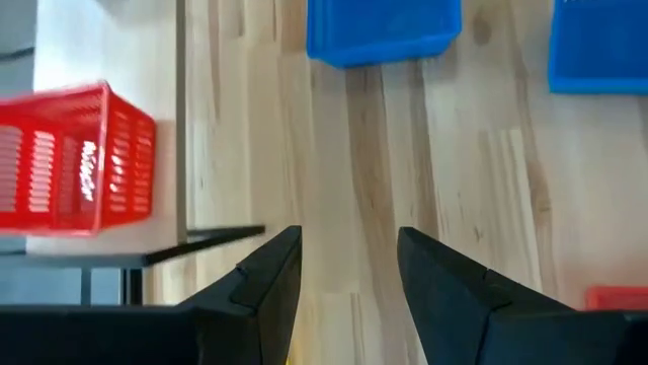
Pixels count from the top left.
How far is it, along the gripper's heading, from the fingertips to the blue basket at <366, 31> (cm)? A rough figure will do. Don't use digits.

thirty-three centimetres

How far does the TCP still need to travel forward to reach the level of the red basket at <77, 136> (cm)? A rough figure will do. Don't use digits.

twenty-two centimetres

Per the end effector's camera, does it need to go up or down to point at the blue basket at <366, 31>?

up

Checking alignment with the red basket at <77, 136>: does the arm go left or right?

left

